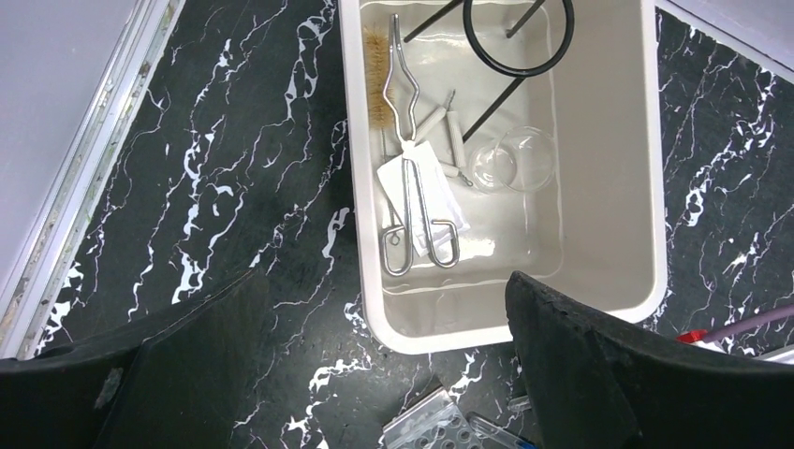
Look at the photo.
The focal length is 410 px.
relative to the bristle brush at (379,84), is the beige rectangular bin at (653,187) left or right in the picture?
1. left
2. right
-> 2
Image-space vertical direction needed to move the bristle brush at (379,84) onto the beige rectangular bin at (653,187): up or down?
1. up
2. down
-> 2
